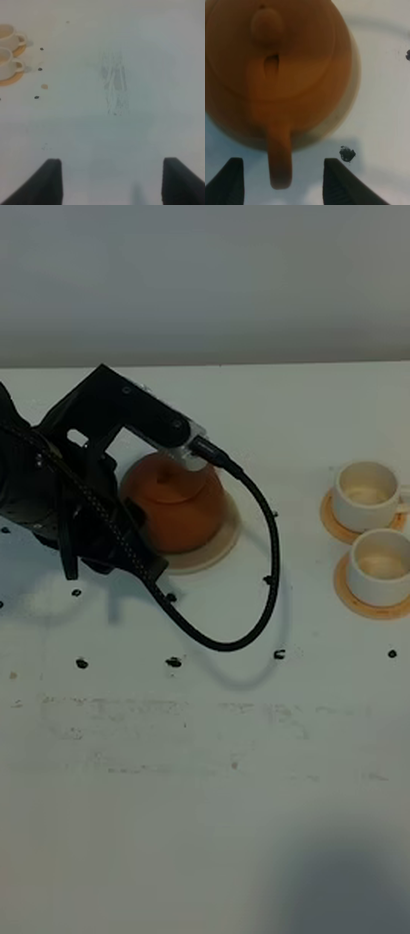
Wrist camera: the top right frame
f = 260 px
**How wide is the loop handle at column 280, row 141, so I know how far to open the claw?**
0.010 meters.

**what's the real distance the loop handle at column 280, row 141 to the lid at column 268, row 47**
0.041 meters.

